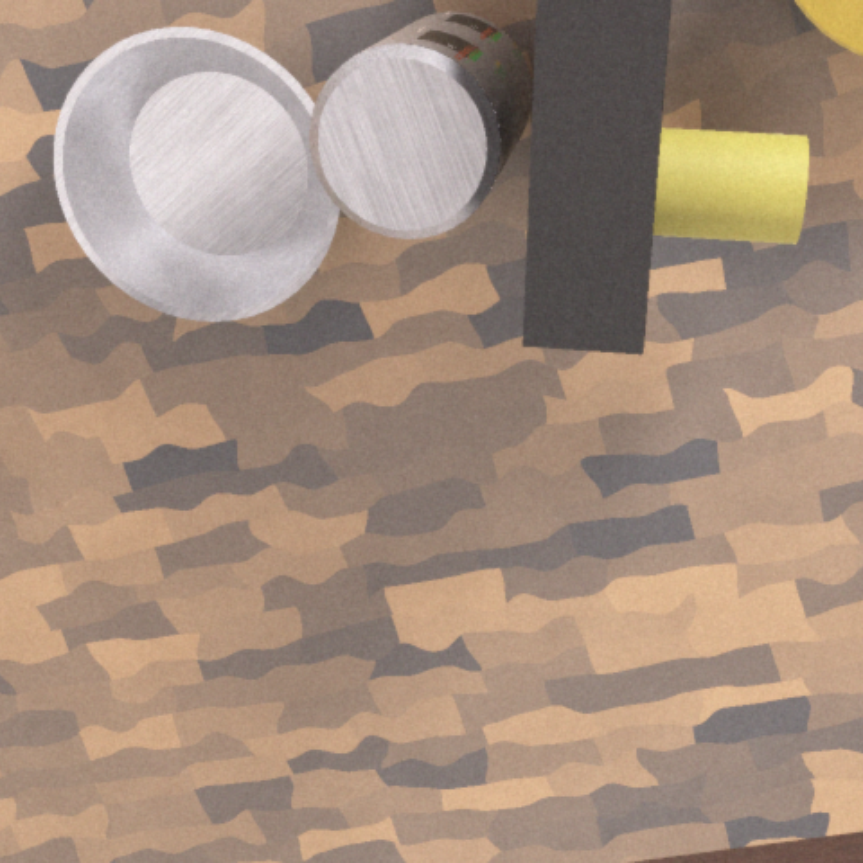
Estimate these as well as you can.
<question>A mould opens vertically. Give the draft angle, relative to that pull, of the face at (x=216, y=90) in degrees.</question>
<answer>90°</answer>
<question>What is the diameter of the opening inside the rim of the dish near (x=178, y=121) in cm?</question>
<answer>11.5 cm</answer>
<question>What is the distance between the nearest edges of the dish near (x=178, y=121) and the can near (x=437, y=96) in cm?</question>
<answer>1.5 cm</answer>
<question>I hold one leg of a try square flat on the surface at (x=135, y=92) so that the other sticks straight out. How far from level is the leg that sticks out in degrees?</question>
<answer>31°</answer>
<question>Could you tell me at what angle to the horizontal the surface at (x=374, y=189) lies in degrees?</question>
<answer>0°</answer>
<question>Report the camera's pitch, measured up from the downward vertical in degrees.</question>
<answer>25°</answer>
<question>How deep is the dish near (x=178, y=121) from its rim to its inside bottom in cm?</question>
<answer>3.0 cm</answer>
